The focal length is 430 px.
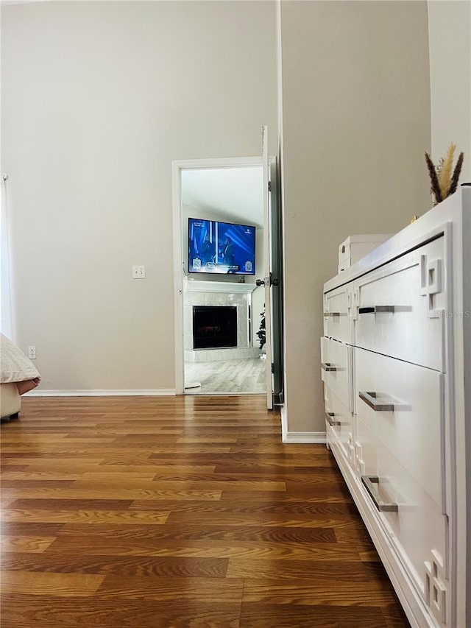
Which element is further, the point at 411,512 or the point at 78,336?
the point at 78,336

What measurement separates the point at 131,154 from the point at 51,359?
1.98 m

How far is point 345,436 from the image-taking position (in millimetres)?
1470

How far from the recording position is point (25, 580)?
1057 millimetres

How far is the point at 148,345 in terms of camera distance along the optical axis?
3797mm

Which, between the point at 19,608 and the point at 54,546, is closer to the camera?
the point at 19,608

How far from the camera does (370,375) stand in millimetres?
1068

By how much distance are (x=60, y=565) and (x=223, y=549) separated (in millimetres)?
426

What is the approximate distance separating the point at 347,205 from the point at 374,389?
1.31m

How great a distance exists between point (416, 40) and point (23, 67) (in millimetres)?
3532

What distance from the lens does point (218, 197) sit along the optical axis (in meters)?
6.48

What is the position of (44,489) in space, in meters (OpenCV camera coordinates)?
(-0.73, 0.68, 1.65)

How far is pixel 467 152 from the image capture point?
171 cm

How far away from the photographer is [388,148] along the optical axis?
2.07 metres

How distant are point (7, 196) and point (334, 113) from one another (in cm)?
318

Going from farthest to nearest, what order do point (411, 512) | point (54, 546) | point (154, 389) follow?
1. point (154, 389)
2. point (54, 546)
3. point (411, 512)

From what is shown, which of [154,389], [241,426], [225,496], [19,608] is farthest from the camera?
[154,389]

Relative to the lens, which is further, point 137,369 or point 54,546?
point 137,369

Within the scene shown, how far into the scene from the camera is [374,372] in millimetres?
1028

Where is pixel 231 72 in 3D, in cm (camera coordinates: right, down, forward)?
(-4, -210, 372)

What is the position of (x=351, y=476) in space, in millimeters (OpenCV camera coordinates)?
(370, 519, 1369)

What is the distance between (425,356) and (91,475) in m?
1.55

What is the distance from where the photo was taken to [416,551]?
76 centimetres
